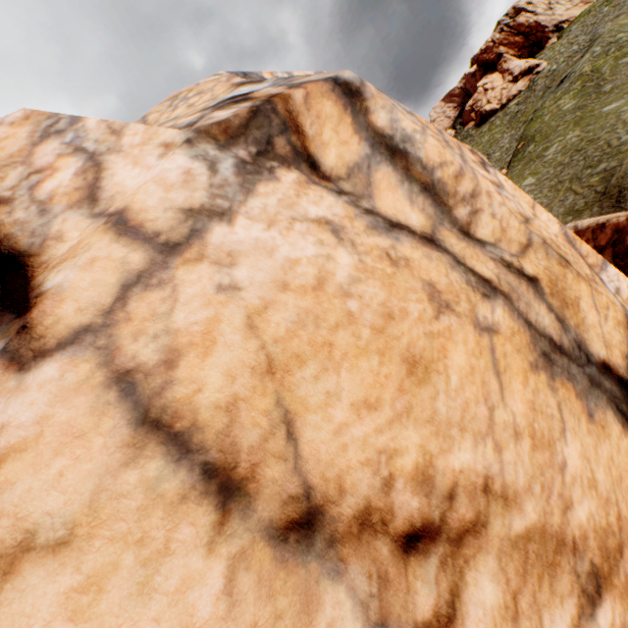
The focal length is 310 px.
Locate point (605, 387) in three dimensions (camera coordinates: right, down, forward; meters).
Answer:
(4.60, 1.15, 4.95)

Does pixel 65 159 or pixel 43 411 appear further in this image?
pixel 65 159

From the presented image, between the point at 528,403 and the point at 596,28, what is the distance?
69.2 m

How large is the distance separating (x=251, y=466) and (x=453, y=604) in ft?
6.89

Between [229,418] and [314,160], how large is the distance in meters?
3.57

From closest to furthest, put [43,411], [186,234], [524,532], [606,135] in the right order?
[43,411], [186,234], [524,532], [606,135]

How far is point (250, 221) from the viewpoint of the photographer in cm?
334

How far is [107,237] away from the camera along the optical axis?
2756mm

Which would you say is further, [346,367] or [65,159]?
[65,159]

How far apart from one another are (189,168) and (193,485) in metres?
3.11

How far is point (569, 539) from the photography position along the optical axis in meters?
3.53

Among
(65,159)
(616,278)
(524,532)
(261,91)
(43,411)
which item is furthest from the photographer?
(616,278)

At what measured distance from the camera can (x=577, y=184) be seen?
1783 centimetres

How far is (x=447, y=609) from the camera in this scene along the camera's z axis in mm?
2531

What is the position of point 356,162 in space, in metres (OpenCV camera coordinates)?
(0.62, -2.20, 4.55)

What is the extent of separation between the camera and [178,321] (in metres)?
2.50

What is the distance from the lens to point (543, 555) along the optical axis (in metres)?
3.28

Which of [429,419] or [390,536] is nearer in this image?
[390,536]

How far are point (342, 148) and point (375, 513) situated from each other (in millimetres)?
4462

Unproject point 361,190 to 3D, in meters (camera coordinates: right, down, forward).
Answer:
(0.68, -1.75, 4.47)

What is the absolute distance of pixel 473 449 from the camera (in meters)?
3.29

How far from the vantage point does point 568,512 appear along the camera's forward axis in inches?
144

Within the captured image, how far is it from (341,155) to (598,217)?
15.2 metres
